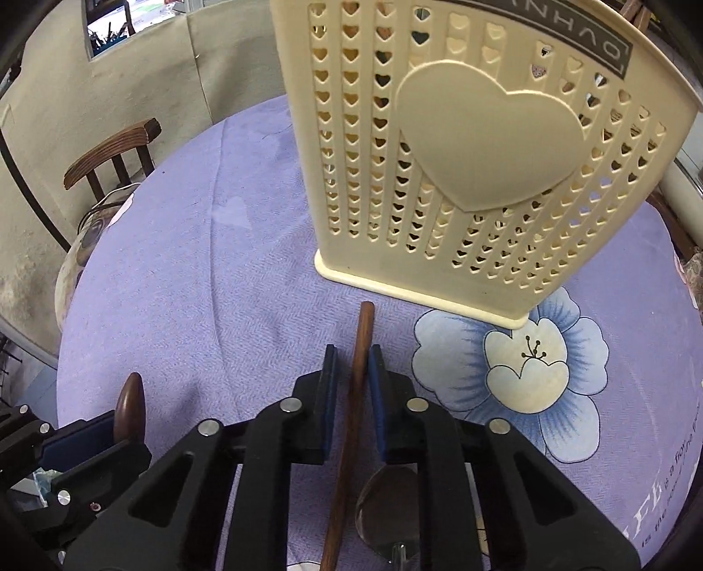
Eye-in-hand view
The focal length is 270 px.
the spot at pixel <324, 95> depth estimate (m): 0.068
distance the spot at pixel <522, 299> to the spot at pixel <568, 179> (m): 0.073
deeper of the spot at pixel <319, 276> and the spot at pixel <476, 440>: spot at pixel <319, 276>
